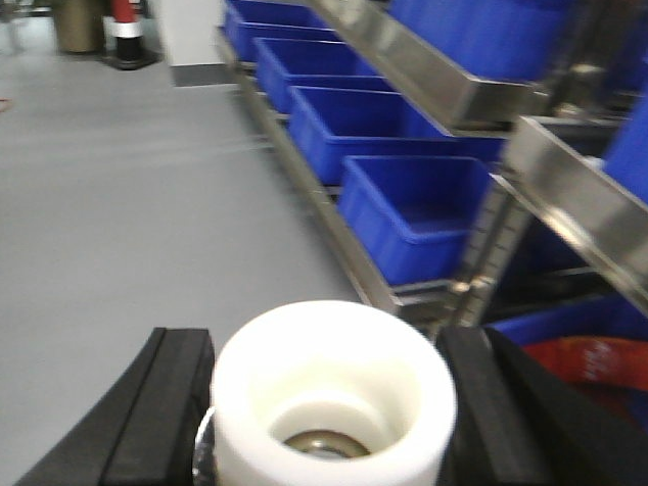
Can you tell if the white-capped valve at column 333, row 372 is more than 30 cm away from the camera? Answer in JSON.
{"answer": false}

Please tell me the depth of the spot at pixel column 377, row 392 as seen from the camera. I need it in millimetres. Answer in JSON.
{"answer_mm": 115}

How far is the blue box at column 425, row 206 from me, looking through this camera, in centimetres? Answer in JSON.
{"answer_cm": 153.9}

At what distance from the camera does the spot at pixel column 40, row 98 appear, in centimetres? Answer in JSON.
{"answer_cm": 239.1}

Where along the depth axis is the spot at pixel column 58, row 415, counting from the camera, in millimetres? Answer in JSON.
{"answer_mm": 1298}

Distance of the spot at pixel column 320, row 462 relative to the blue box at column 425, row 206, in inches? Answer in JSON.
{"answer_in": 58.8}

